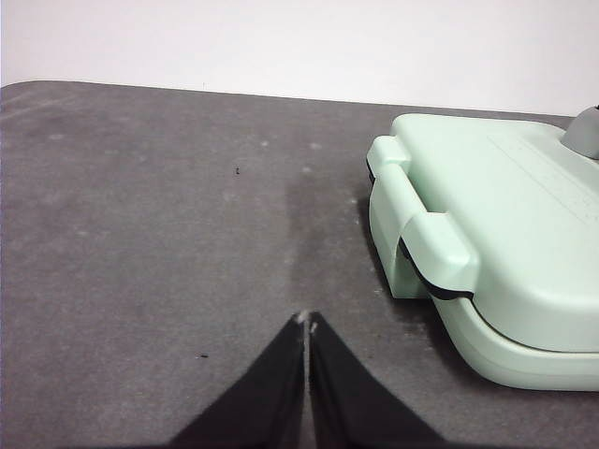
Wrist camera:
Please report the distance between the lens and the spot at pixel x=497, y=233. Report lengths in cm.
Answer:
It's 23.0 cm away.
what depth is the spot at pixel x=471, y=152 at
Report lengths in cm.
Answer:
It's roughly 32.2 cm from the lens.
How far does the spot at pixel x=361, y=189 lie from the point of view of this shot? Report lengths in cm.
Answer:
The depth is 44.7 cm.
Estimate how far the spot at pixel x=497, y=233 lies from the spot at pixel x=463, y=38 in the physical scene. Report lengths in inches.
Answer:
Straight line: 21.5 in.
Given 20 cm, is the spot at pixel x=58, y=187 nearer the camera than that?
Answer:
No.
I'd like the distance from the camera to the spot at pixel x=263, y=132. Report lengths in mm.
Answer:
Roughly 558 mm.
